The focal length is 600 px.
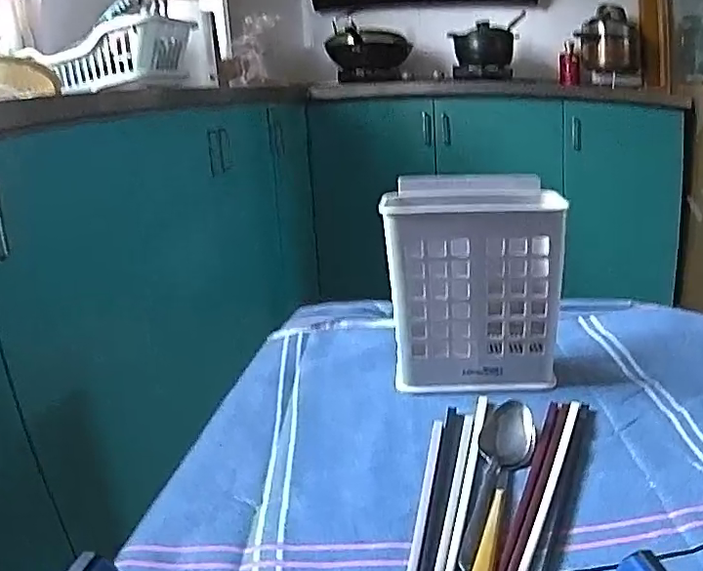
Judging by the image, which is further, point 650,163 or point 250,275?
point 650,163

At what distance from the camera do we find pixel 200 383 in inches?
48.84

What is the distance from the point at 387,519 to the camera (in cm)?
34.6

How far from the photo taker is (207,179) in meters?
1.287

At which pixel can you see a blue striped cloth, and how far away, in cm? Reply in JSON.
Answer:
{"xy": [326, 508], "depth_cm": 35.9}

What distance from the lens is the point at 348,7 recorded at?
2311 millimetres

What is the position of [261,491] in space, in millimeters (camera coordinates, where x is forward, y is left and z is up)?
(382, 61, -136)

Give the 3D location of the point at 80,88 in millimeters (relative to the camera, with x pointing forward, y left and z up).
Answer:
(1185, 589, 454)

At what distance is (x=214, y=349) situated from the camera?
51.89 inches

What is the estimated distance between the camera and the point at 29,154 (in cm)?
72.7

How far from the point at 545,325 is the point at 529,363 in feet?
0.121

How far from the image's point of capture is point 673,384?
48.4cm

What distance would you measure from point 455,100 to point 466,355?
1.594 meters

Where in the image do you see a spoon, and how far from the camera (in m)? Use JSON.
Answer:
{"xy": [502, 469], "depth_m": 0.389}

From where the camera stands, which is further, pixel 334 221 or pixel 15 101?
pixel 334 221

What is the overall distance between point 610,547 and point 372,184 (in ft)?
5.993

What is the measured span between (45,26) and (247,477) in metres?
1.596

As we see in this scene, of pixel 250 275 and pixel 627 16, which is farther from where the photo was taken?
pixel 627 16

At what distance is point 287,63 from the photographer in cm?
246.2

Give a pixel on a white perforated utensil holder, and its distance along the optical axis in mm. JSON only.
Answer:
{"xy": [477, 288], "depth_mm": 472}
